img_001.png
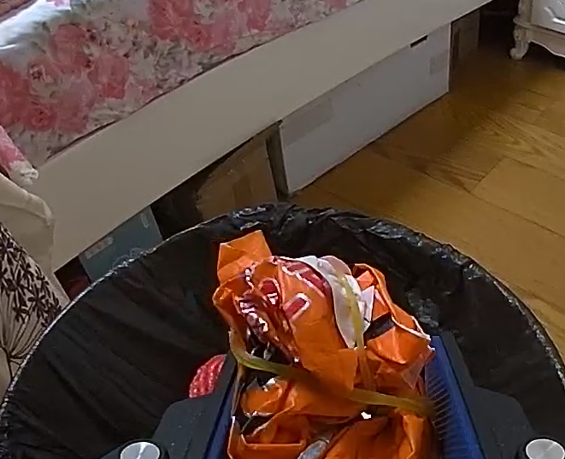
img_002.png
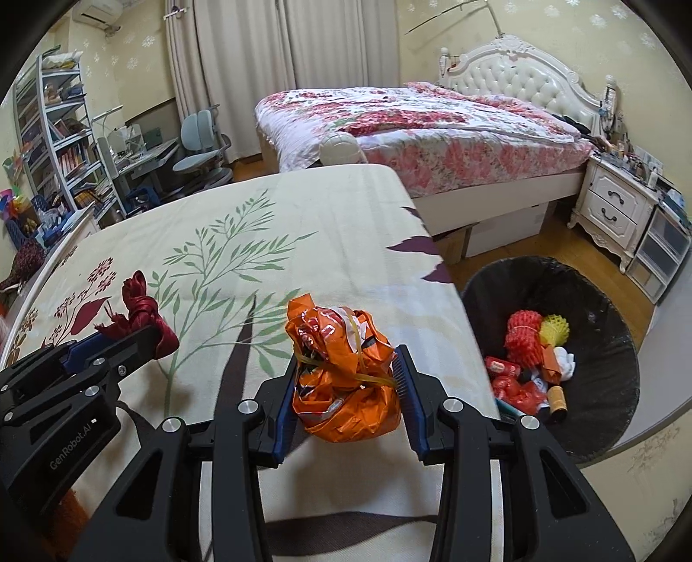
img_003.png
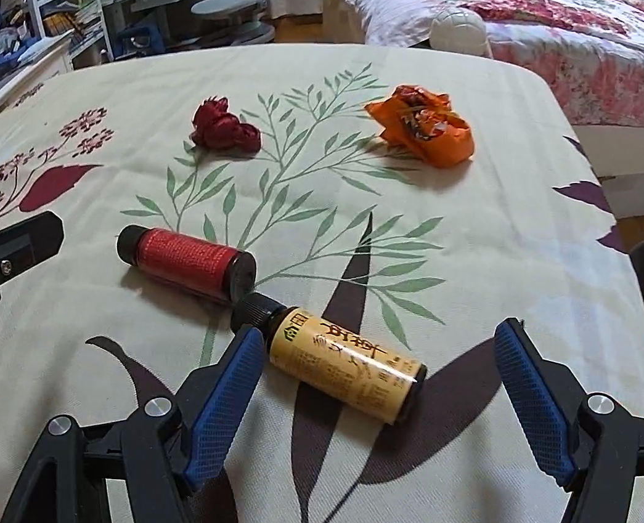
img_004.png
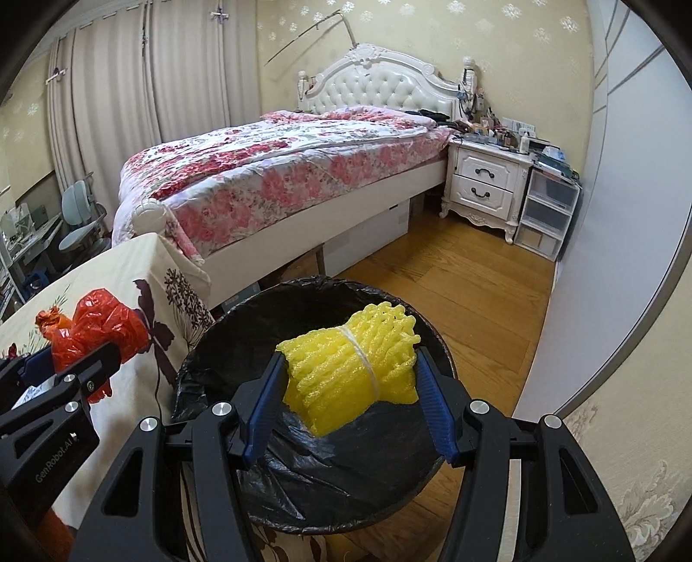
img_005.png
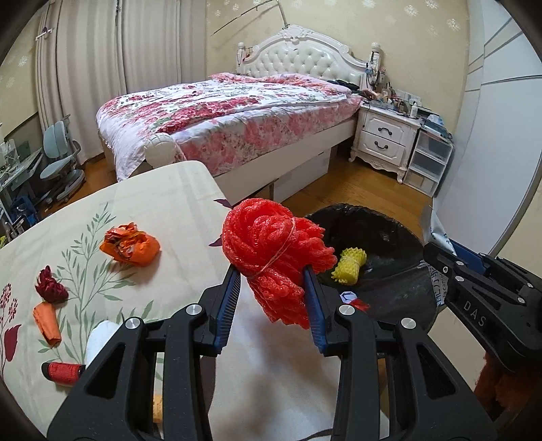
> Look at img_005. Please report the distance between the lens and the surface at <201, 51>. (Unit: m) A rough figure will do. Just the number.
2.25
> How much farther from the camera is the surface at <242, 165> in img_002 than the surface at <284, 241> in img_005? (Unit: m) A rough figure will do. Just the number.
2.35
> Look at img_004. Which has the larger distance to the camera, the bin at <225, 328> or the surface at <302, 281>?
surface at <302, 281>
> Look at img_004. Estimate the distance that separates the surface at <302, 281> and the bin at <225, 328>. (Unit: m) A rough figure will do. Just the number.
0.11
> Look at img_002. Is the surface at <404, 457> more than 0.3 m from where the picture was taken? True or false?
False.
